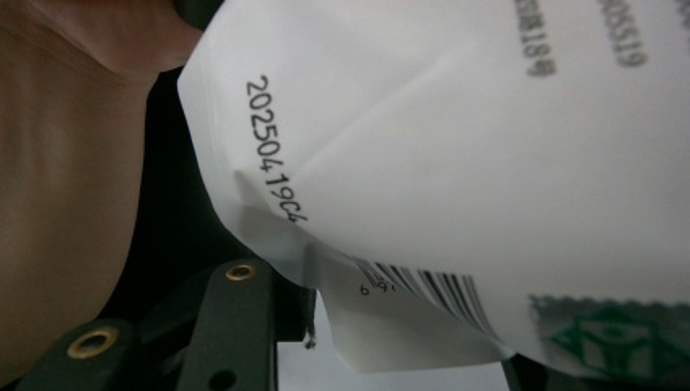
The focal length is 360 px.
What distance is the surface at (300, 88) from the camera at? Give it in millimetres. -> 57
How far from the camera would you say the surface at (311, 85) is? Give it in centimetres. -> 5.6
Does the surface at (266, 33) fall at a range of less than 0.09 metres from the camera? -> yes
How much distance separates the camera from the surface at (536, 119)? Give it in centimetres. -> 4.4
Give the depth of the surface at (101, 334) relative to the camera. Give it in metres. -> 0.065
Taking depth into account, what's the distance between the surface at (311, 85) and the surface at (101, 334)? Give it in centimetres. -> 5.9
